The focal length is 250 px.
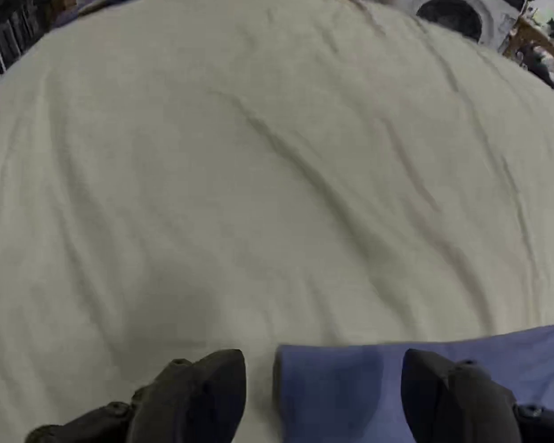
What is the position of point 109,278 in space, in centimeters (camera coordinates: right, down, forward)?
(-10.2, 3.1, 13.1)

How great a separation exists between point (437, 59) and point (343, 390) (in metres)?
0.46

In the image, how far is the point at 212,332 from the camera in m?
0.12

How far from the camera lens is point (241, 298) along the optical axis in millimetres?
131

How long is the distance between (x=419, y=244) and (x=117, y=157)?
22.8cm

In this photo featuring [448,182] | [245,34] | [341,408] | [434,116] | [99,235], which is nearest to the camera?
[341,408]

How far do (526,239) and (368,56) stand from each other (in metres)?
0.28

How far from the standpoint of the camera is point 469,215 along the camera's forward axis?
0.540 feet

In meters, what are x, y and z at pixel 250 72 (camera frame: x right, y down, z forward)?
(-0.031, -0.147, 0.225)

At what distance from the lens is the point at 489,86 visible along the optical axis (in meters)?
0.29

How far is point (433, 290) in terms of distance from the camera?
0.14m

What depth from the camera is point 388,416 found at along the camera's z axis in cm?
10.1

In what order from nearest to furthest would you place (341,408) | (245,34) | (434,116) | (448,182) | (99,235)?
(341,408) < (99,235) < (448,182) < (434,116) < (245,34)

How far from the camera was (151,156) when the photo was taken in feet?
0.56

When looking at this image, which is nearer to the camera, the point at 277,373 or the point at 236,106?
the point at 277,373

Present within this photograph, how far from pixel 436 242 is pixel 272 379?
13.9 cm

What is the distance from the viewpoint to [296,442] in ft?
0.31

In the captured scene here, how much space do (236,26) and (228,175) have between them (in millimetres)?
269

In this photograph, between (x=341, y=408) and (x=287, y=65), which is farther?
(x=287, y=65)

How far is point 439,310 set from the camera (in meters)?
0.13

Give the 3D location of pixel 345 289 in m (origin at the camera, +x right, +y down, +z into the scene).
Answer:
(0.038, 0.039, 0.136)

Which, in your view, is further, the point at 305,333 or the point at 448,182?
the point at 448,182

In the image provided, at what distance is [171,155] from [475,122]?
1.064ft
